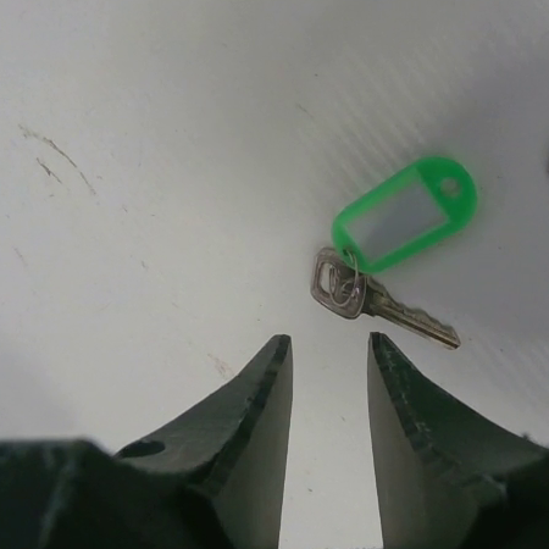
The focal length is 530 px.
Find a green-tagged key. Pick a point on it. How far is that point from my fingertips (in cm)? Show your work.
Where the fingertips would meet: at (329, 342), depth ≈ 14.9 cm
Green-tagged key: at (417, 208), depth ≈ 14.7 cm
Ahead = object depth - fingertip depth = 14.7 - 14.9 = -0.2 cm
Right of the fingertips ≈ 2.5 cm
Down from the fingertips ≈ -3.8 cm
Straight-line distance = sqrt(ahead^2 + right^2 + down^2) = sqrt((-0.2)^2 + 2.5^2 + (-3.8)^2) = 4.6 cm
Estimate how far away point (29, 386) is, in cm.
38.0
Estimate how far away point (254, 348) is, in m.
0.22
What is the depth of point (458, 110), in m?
0.13
